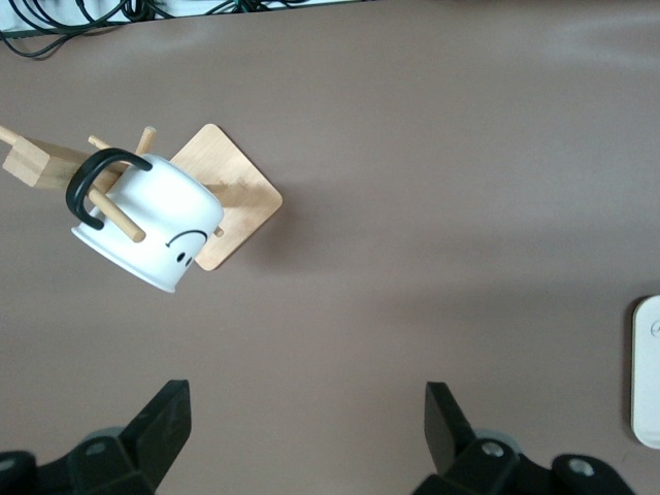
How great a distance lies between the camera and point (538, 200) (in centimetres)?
56.9

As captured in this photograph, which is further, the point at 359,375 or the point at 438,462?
the point at 359,375

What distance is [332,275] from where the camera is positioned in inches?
23.40

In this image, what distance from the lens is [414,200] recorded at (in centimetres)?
58.1

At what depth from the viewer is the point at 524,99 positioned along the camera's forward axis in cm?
56.2

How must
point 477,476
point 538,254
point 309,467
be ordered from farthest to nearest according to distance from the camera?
point 309,467 → point 538,254 → point 477,476

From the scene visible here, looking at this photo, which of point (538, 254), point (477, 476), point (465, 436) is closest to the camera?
point (477, 476)

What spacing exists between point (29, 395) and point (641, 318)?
940 millimetres

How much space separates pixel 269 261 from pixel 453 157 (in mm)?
308

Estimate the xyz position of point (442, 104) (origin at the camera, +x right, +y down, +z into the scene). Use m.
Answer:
(0.157, -0.211, 0.570)

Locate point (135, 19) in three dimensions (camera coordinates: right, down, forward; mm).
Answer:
(-291, -343, 584)

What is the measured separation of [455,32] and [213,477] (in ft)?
2.50

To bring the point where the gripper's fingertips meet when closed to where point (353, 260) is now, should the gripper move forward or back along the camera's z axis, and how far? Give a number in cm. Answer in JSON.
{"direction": "forward", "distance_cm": 42.7}

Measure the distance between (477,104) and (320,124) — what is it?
22.7 cm

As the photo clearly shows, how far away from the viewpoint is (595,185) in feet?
1.85

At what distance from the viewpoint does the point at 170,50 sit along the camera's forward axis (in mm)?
589

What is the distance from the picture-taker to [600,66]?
0.55 m

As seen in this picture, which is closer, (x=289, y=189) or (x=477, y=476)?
(x=477, y=476)

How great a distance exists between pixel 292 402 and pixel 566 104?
1.937 feet

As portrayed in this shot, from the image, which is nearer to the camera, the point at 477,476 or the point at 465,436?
the point at 477,476

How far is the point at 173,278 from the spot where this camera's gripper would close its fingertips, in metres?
0.22

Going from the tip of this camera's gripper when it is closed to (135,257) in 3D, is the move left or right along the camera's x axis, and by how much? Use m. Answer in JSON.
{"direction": "left", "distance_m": 0.141}

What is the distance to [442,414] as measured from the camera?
4.90 inches

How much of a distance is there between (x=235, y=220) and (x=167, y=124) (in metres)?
0.18

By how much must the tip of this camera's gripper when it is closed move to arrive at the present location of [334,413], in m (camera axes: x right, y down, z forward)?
(0.012, 0.183, 0.442)

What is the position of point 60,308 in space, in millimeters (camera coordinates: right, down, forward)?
(-431, 90, 625)

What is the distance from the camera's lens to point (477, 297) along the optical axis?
1.913ft
